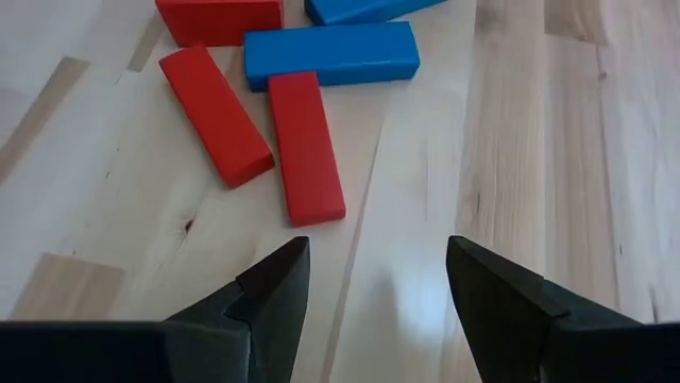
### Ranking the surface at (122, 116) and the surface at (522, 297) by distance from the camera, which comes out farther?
the surface at (122, 116)

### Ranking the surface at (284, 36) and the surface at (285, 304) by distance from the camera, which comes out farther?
the surface at (284, 36)

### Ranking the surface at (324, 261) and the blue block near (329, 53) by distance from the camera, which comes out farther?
the blue block near (329, 53)

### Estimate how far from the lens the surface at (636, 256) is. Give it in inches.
roughly 6.4 inches

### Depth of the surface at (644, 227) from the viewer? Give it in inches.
roughly 6.6 inches

